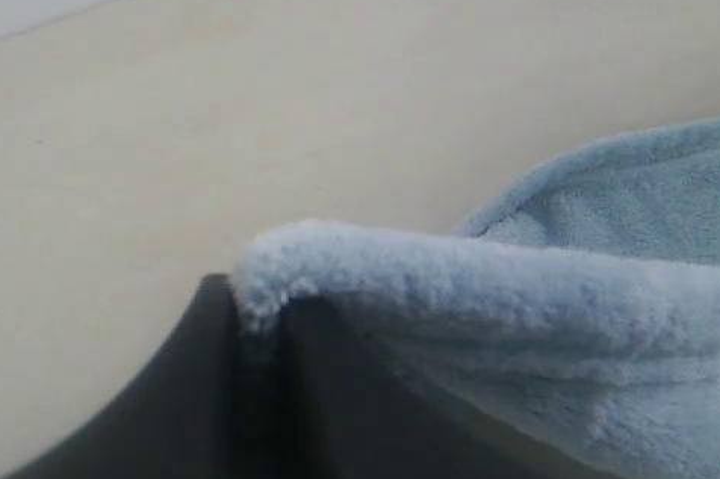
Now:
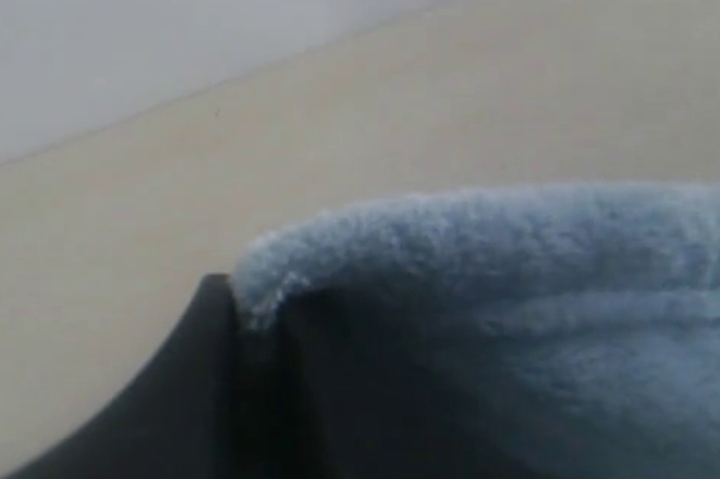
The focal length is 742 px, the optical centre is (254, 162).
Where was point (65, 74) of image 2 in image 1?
out of view
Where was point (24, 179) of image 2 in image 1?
[12, 58]
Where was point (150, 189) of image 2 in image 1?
[151, 76]
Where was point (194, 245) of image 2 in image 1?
[197, 145]
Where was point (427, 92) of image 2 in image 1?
out of view
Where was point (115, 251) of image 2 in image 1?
[106, 148]
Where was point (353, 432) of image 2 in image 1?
on the gripper
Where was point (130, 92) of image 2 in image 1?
out of view
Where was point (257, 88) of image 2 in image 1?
out of view
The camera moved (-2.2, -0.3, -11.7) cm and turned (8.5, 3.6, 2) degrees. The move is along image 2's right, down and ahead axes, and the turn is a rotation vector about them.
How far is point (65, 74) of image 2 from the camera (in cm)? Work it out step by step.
Match in image 1: out of view, so can't triangulate
Depth ≈ 76.4 cm
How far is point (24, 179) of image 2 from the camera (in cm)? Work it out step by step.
Match in image 1: (12, 58)
Lens distortion: small
Corrected for the turn = (12, 58) rotated by (-8.5, -3.6, -2) degrees = (-40, 177)
Shift in x = -40 - 24 = -64 px
Pixels from centre = -40 - 254 = -294 px
Depth = (focal length × move right - pixels from centre × move ahead) / shift = (742 × (-2.2) - (-294) × (-11.7)) / (-64) = (-1632.4 - 3439.8) / (-64) = -5072.2 / (-64) = 79.3 cm
